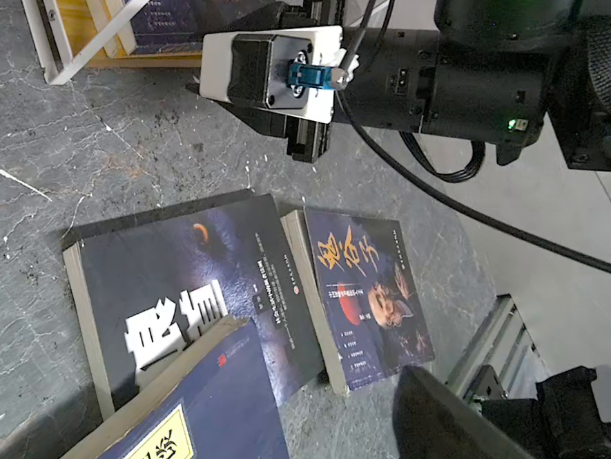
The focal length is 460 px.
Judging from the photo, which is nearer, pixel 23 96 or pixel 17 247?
pixel 17 247

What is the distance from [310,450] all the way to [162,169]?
235 millimetres

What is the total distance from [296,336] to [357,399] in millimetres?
102

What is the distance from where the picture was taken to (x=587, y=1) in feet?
0.78

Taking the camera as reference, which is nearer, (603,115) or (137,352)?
(603,115)

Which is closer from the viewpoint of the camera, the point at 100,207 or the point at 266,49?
the point at 266,49

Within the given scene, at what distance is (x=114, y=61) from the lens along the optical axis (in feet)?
0.97

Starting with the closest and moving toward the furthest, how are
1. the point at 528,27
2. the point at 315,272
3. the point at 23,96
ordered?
the point at 528,27, the point at 23,96, the point at 315,272

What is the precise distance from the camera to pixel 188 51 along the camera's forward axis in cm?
32.1

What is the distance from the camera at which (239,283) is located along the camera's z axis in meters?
0.37

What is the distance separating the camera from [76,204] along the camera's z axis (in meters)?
0.28

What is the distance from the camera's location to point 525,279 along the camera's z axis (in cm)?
90.8

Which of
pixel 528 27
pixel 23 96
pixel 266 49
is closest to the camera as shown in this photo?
pixel 266 49

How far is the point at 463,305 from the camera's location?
75.5 centimetres

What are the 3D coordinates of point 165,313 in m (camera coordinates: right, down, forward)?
(-0.091, 0.051, 0.302)

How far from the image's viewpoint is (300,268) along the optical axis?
451 millimetres

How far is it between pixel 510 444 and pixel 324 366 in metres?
0.37

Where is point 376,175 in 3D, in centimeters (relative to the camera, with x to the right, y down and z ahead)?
(8.7, -7.1, 67.1)

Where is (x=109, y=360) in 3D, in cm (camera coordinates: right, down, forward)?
(-11.2, 7.1, 26.2)

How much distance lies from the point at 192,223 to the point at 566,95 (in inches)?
8.92

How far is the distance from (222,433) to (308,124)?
0.605 ft

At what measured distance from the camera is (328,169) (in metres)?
0.58

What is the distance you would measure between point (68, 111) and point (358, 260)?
336mm
